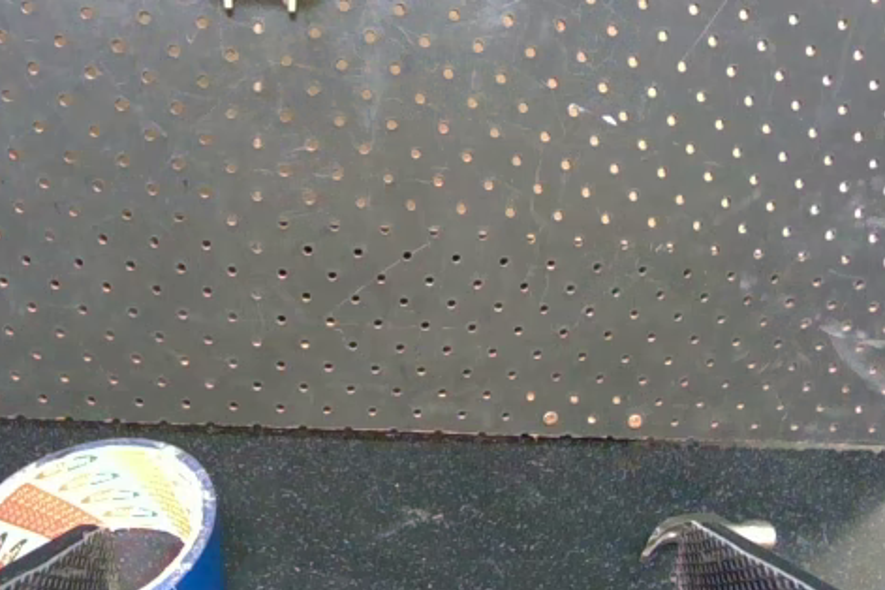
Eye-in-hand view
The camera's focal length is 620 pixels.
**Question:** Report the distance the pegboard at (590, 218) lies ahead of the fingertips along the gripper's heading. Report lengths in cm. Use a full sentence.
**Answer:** The pegboard at (590, 218) lies ahead of the gripper tips, along the gripper axis, by 24.0cm.

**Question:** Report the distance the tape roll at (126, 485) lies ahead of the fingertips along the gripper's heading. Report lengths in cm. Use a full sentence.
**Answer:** The tape roll at (126, 485) lies ahead of the gripper tips, along the gripper axis, by 13.1cm.

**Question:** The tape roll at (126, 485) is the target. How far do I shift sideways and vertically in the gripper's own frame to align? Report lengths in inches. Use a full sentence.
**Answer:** To center the tape roll at (126, 485) on the tool axis, the gripper moves 4.8in to the left and 4.3in down.

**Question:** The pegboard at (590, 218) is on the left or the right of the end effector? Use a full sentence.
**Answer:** To grasp the pegboard at (590, 218), the jaws have to slide right.

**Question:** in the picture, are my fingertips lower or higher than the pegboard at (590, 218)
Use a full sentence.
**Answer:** In the picture, the fingertips appear lower than the pegboard at (590, 218).

